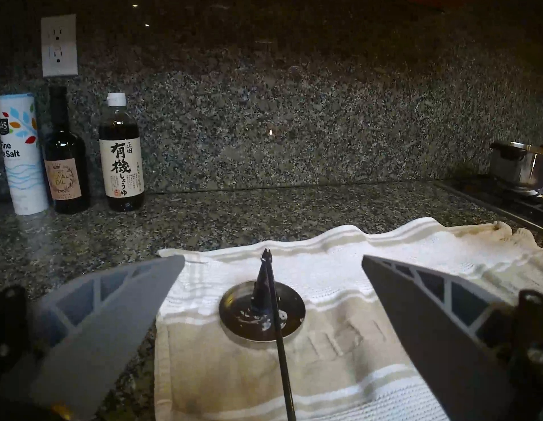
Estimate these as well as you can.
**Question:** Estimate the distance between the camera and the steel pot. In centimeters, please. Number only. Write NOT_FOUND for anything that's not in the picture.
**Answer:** 53.4

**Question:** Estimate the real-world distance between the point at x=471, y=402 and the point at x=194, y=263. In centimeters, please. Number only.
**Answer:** 30.6

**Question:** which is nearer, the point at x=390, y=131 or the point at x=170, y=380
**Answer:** point at x=170, y=380

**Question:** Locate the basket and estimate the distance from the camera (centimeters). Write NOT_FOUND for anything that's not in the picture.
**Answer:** NOT_FOUND

